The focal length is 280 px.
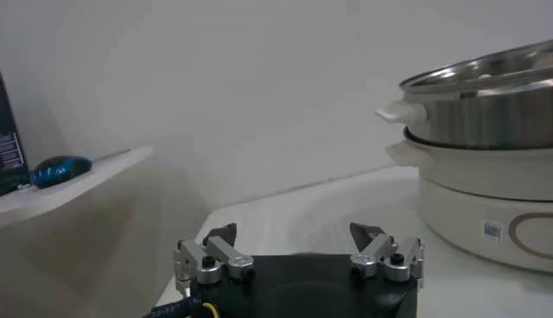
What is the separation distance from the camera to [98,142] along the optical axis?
70.4 cm

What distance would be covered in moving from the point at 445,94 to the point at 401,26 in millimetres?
391

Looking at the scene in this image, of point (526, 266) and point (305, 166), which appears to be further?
point (305, 166)

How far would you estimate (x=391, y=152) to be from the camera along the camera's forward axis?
0.411 m

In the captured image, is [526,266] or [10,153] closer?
[526,266]

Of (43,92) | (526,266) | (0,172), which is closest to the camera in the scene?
(526,266)

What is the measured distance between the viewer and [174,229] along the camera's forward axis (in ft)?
2.504

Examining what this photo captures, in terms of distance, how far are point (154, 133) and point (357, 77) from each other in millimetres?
504

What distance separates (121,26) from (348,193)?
2.066ft

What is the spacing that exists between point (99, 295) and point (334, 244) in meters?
0.759

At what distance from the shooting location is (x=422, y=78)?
457mm

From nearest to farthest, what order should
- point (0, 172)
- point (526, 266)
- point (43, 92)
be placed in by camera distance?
point (526, 266) → point (0, 172) → point (43, 92)

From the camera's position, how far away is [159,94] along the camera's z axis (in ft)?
2.199

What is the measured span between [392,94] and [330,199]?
0.285 meters

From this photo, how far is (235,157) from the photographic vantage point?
70.9 centimetres

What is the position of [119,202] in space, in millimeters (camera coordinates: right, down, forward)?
(-421, 108, 744)

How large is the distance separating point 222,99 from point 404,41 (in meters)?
0.432

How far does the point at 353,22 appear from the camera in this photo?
2.027 feet

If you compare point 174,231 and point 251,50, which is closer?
point 251,50

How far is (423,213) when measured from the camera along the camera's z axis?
1.421 feet

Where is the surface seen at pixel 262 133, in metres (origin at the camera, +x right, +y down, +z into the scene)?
(-0.041, -0.068, 0.691)

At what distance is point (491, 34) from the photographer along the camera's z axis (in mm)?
611

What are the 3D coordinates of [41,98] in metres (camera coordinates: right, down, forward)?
(-0.576, -0.153, 0.679)
